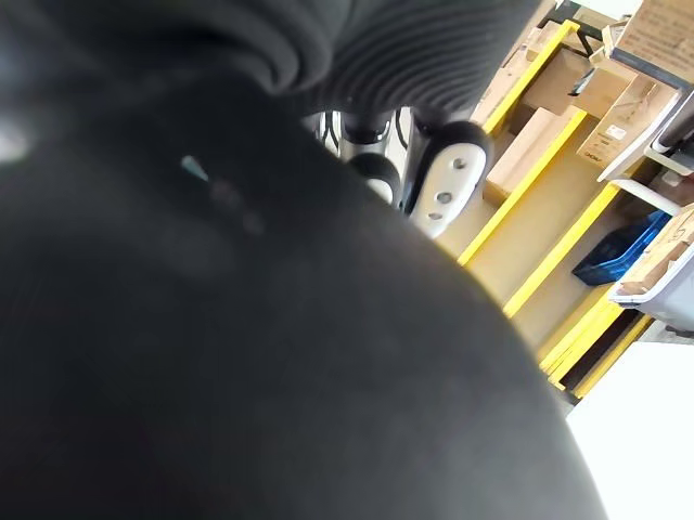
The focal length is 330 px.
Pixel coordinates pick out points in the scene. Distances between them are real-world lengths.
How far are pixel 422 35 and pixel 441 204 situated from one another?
1.95 inches

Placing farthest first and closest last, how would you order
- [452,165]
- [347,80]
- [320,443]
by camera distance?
[452,165] > [347,80] > [320,443]

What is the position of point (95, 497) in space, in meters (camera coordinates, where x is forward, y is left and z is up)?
(0.032, 0.024, -0.022)

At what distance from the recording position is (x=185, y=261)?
42 mm

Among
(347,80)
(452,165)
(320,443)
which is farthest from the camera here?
(452,165)

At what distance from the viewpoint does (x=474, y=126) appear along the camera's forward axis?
0.255 feet

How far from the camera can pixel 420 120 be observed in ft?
0.255

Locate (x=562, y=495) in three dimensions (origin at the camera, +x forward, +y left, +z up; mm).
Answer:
(45, -32, -31)

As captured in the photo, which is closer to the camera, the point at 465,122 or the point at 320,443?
the point at 320,443

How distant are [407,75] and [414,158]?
0.090 ft

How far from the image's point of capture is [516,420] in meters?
0.045

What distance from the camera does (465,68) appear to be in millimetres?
61

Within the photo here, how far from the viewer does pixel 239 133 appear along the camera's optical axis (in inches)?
1.92

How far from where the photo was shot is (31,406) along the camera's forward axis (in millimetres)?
34

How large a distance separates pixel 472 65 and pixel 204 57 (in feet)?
0.155

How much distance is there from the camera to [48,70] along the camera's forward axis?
0.040 m

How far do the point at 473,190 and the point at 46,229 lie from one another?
9.3 cm

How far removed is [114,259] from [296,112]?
0.043 meters

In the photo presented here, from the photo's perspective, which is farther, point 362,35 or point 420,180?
point 420,180

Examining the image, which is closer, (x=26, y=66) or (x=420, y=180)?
(x=26, y=66)

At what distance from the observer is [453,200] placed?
0.312ft

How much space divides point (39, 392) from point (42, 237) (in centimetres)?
1.8

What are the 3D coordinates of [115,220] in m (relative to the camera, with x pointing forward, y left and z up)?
(0.042, 0.028, 0.007)
